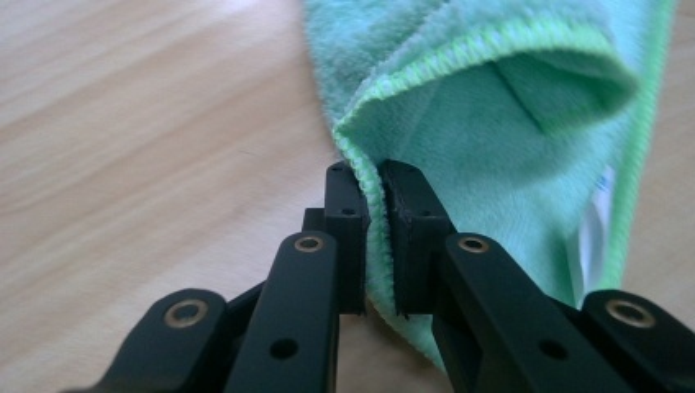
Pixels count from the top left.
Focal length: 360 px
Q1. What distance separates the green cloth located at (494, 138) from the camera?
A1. Approximately 0.107 m.

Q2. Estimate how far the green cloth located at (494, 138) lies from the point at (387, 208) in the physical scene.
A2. Approximately 0.042 m.

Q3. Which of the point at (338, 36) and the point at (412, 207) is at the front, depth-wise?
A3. The point at (412, 207).

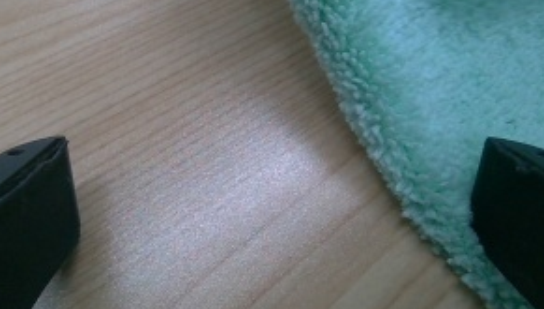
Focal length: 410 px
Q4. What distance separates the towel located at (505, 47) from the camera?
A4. Approximately 0.108 m.

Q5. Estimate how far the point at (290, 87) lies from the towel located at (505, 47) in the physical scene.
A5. Approximately 0.056 m.

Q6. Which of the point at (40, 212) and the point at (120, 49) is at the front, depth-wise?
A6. The point at (40, 212).

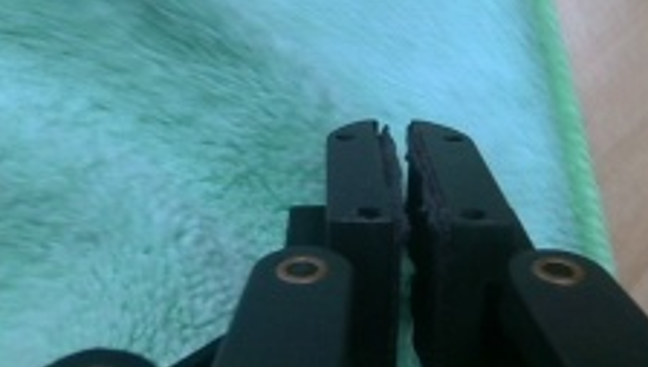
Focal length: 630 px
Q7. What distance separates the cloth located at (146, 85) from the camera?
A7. Approximately 0.124 m.

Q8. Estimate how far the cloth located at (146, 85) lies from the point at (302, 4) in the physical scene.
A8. Approximately 0.036 m.

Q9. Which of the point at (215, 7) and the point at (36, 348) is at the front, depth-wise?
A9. The point at (36, 348).

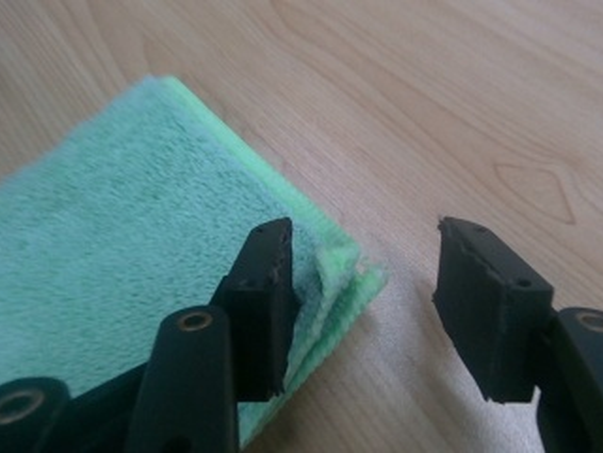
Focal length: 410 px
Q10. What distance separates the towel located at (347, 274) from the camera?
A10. Approximately 0.097 m.

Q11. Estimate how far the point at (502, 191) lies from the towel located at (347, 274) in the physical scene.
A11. Approximately 0.071 m.

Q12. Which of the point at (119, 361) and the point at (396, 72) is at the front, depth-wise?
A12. The point at (119, 361).

